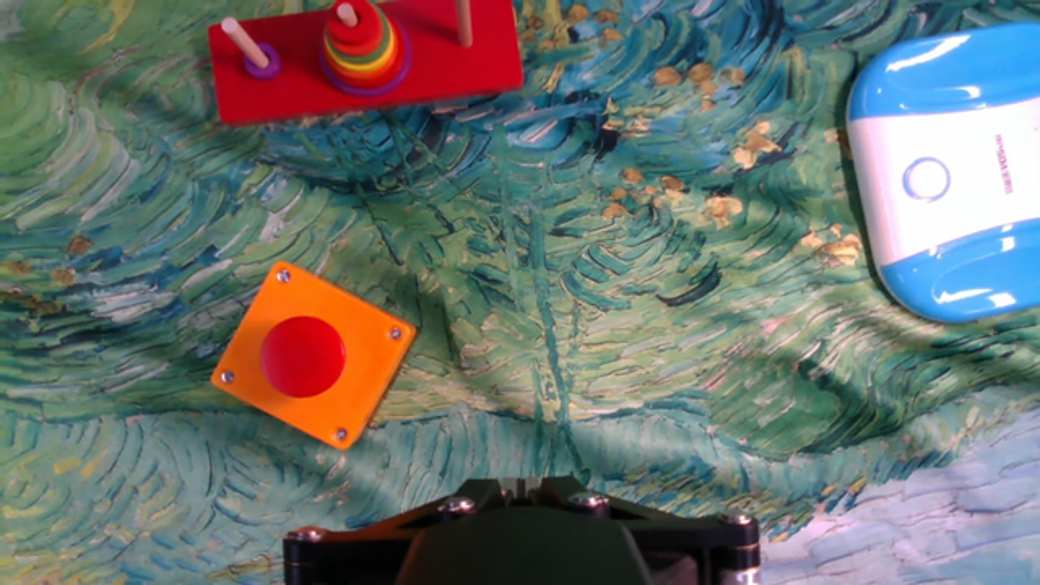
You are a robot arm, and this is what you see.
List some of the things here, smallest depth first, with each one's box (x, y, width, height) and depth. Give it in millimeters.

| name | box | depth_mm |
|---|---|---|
| red ring stacking toy | [260, 317, 86, 81] | 356 |
| orange box with red button | [211, 262, 205, 186] | 357 |
| red ring stacking toy | [322, 0, 88, 94] | 403 |
| blue and white device | [848, 24, 192, 298] | 433 |

